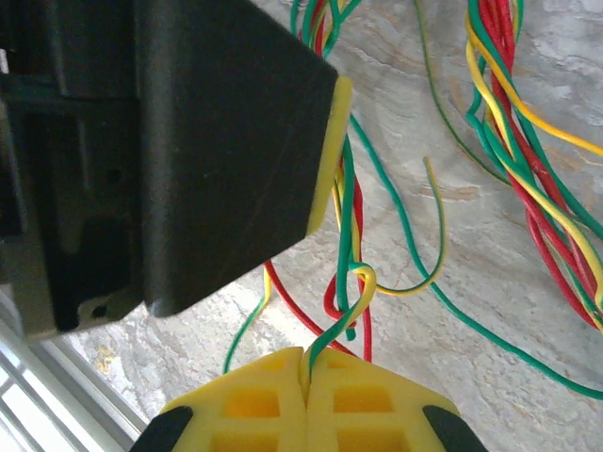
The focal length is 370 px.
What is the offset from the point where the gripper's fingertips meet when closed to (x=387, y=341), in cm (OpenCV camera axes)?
(3.7, 1.7, 7.3)

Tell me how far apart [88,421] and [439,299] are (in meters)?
0.238

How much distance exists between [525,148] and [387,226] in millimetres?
62

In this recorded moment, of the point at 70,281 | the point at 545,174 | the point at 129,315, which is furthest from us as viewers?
the point at 129,315

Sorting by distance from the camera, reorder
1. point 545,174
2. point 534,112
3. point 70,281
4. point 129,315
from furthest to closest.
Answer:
point 129,315 → point 534,112 → point 545,174 → point 70,281

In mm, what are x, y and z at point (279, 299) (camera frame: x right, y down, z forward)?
(-12, 37, 188)

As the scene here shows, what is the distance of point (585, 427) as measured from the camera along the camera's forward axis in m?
0.137

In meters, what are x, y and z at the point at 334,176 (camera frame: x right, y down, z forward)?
(0.007, -0.011, 0.081)

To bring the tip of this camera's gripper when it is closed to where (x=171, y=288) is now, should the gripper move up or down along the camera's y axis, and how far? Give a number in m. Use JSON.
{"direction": "up", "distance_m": 0.024}

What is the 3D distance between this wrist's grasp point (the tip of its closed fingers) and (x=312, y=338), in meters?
0.089

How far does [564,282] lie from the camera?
0.138 meters

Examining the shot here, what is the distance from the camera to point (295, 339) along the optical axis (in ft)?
0.603

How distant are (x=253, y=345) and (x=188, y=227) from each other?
146 mm

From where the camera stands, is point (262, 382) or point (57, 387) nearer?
point (262, 382)

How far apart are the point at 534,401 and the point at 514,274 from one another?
0.164ft

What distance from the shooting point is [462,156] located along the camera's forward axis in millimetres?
156

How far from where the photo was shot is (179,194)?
0.057 m

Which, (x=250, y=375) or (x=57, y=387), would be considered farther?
(x=57, y=387)

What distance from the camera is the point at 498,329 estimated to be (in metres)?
0.148

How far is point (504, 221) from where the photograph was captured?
0.149 m

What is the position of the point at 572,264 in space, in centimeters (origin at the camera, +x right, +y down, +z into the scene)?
(9.7, 1.4, 13.2)

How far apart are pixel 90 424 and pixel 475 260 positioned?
25.6 centimetres

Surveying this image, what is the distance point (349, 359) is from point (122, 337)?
0.198m

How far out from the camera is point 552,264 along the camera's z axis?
139 millimetres

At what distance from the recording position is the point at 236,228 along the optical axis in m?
0.068

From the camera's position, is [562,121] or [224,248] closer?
[224,248]

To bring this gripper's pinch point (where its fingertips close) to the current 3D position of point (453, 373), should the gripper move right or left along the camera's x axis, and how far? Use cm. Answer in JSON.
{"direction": "right", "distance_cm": 6.3}
